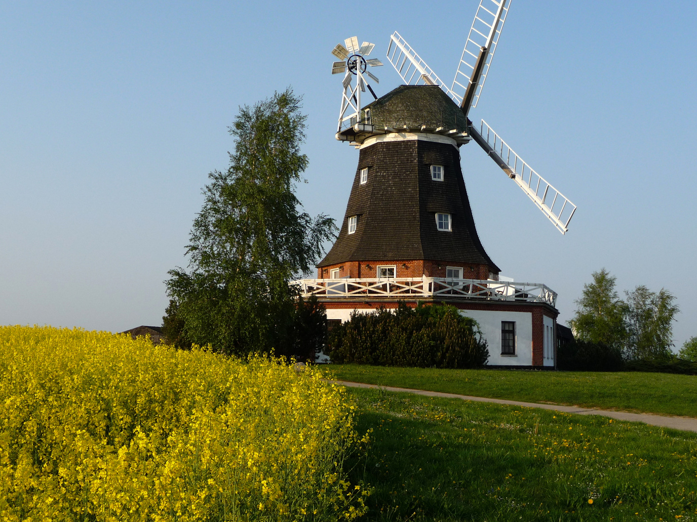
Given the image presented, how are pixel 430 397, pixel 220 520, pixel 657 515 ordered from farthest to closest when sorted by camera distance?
pixel 430 397
pixel 657 515
pixel 220 520

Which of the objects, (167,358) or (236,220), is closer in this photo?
(167,358)

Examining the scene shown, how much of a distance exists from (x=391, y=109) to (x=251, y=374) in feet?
92.0

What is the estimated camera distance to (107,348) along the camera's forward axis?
568 inches

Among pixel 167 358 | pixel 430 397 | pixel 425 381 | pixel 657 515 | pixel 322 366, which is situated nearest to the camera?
pixel 657 515

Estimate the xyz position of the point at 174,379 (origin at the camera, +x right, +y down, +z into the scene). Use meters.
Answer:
(-2.82, 1.93, 10.23)

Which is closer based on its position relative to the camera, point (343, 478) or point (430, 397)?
point (343, 478)

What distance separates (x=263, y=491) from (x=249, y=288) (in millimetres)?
21771

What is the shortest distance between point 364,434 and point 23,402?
5071 mm

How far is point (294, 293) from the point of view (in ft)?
90.5

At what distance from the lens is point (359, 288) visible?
1298 inches

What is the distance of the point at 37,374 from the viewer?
10.1 m

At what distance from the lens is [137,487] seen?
4.48 m

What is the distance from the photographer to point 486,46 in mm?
37685

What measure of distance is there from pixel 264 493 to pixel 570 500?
15.6ft

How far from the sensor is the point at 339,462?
25.2ft

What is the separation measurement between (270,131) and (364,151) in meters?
11.5

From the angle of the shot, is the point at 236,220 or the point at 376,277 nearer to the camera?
the point at 236,220

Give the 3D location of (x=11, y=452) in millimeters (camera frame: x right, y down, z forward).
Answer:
(-3982, 2274, 7450)

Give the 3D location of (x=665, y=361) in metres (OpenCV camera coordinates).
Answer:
(21.90, 6.94, 43.69)

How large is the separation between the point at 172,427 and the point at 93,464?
3.67 m

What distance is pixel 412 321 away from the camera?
28166mm

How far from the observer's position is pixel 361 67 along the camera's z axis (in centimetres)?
3818
